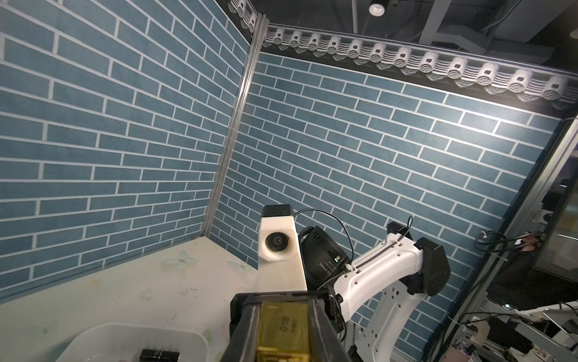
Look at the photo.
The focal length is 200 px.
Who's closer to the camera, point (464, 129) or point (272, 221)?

point (272, 221)

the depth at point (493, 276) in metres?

0.602

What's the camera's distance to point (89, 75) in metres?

0.437

